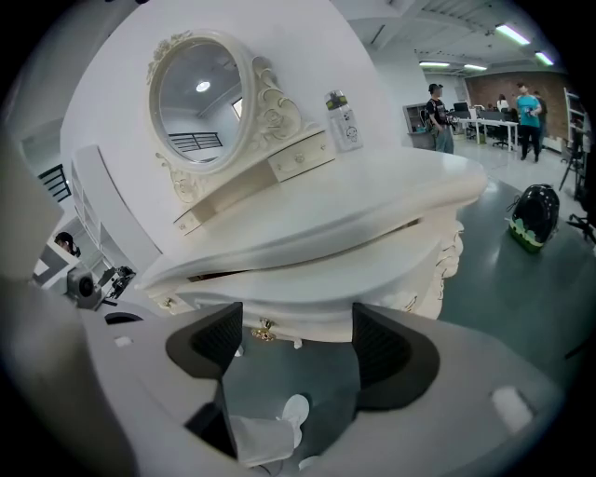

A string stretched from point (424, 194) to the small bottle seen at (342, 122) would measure 36.4 cm.
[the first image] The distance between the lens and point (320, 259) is 11.0 cm.
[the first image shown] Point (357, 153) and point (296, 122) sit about 21.7 cm from each other.
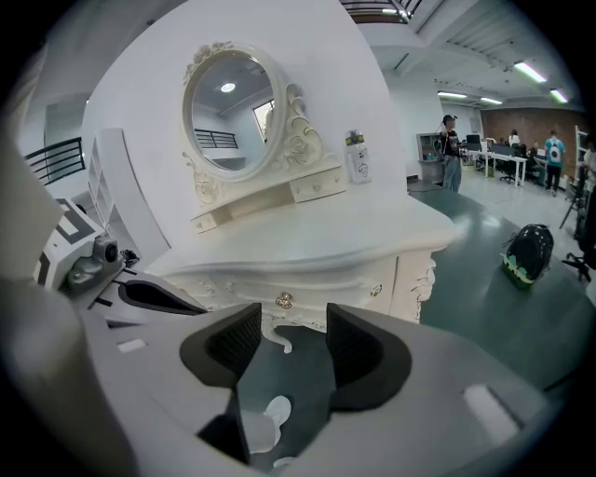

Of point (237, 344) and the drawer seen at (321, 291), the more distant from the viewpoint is the drawer seen at (321, 291).
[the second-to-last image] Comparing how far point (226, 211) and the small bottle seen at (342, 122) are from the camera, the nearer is the small bottle seen at (342, 122).
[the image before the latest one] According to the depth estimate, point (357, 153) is 32.1 cm from the camera.
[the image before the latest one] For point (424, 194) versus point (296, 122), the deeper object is point (296, 122).
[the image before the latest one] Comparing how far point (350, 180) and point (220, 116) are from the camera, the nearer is point (350, 180).
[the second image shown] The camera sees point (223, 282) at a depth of 31.1 cm.
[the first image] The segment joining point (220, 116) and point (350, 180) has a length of 668.2 cm.
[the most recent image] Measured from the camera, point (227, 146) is 481.5 cm away.
